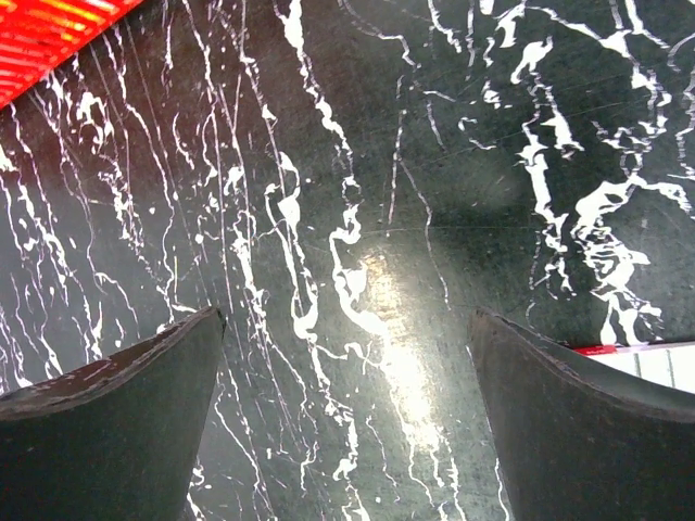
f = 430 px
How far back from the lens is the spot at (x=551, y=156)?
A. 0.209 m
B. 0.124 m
A

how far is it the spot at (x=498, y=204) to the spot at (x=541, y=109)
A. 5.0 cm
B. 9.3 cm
A

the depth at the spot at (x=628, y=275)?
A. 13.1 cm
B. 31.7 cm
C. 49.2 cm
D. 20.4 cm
D

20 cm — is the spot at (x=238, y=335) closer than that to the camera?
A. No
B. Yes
A

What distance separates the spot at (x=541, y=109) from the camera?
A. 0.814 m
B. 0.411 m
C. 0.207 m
C

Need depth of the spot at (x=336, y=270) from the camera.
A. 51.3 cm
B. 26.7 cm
B

